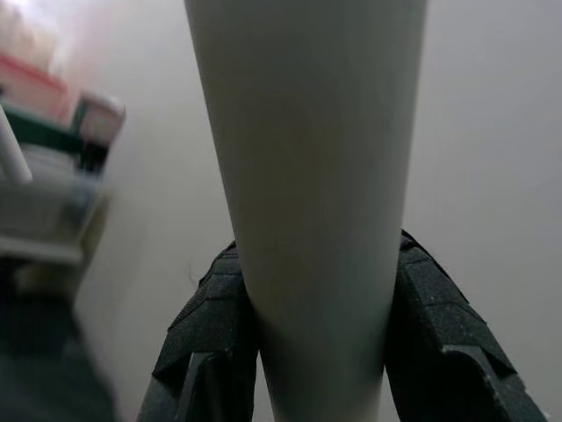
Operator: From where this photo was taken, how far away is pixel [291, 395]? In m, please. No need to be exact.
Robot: 0.08 m
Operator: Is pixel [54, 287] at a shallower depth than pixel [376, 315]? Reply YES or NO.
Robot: NO
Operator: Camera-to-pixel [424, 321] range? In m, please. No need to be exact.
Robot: 0.06 m
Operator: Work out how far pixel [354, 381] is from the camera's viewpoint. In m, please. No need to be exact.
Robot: 0.07 m
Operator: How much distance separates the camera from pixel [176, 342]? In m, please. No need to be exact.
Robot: 0.06 m
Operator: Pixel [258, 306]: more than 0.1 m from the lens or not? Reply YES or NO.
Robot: NO
